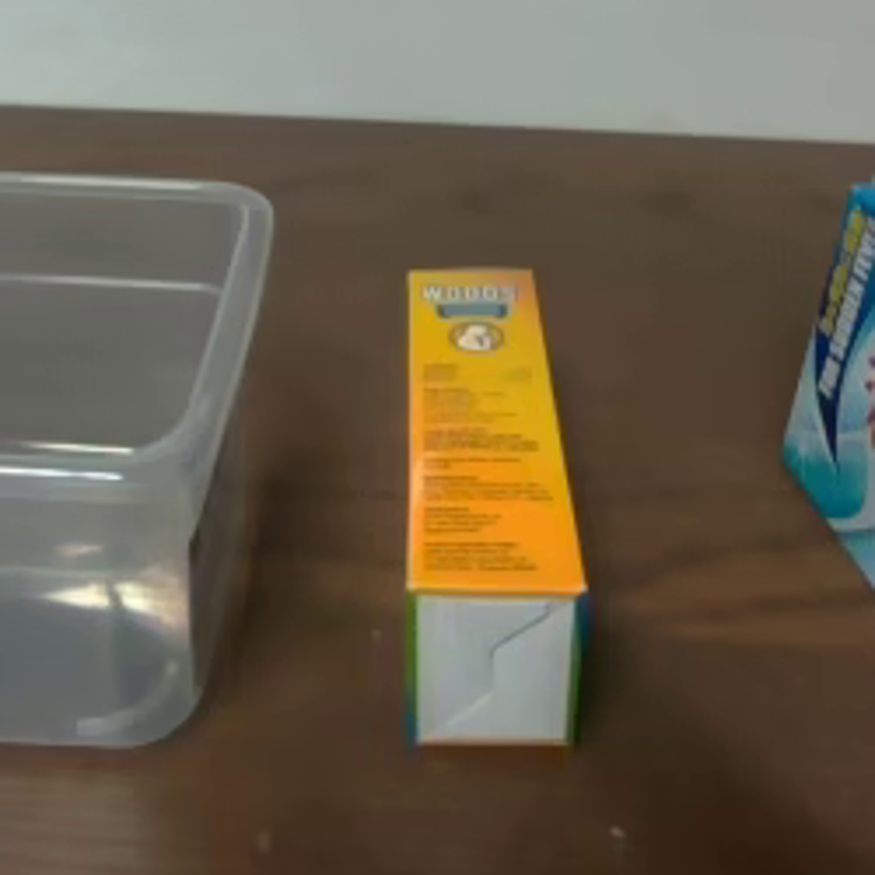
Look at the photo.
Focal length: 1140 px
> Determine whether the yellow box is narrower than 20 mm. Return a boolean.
False
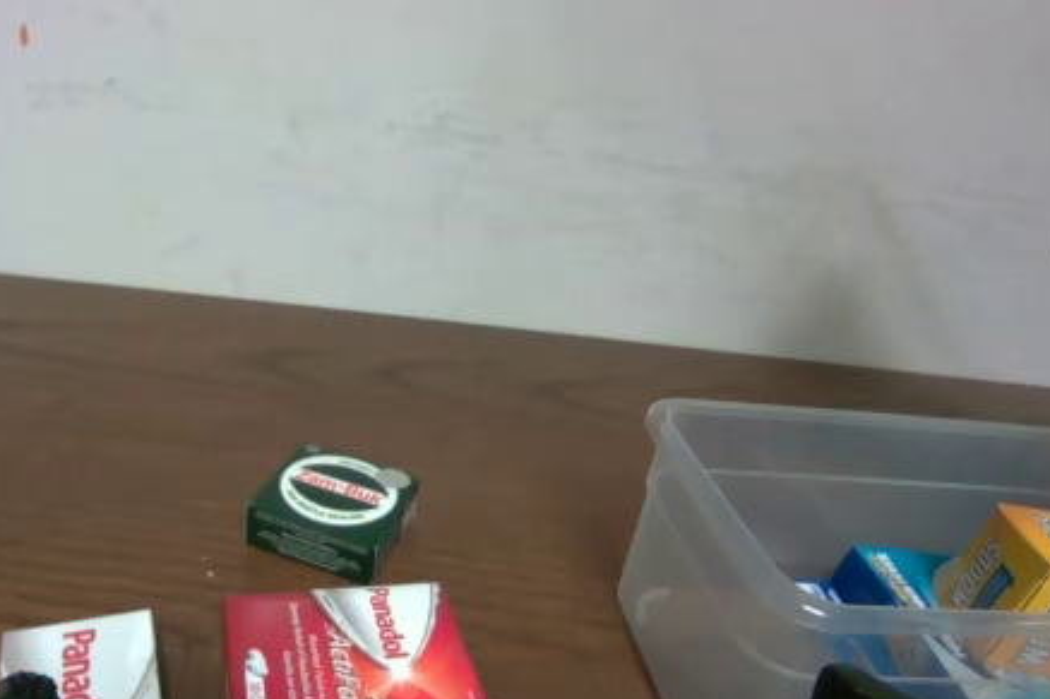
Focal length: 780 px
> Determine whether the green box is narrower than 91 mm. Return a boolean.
True
